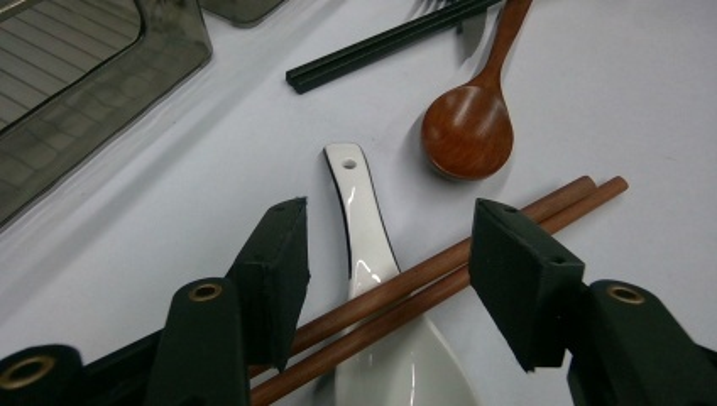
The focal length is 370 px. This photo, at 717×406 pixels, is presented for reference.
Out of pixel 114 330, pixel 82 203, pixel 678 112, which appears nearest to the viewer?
pixel 114 330

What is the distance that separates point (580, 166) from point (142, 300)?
0.653ft

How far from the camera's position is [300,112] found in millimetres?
182

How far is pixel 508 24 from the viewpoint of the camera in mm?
221

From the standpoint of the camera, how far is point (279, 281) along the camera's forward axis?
0.231 ft

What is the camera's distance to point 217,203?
0.501ft

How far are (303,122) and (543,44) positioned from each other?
6.28 inches

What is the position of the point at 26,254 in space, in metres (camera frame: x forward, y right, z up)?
(0.136, -0.124, -0.019)

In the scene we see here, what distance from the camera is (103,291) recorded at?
5.19 inches

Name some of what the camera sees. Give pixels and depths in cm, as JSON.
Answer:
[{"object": "white spoon", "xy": [372, 254], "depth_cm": 13.8}, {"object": "brown chopsticks", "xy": [440, 274], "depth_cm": 13.0}]

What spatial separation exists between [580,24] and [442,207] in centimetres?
18.1

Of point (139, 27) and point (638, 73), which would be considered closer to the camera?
point (139, 27)

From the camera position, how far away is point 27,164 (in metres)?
0.136

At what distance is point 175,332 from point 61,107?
0.128 m

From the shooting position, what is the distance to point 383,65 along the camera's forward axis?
0.669 feet

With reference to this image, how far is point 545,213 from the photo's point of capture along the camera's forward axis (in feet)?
0.499

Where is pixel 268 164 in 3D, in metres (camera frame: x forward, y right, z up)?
(0.165, -0.041, 0.017)

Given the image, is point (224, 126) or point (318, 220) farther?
point (224, 126)
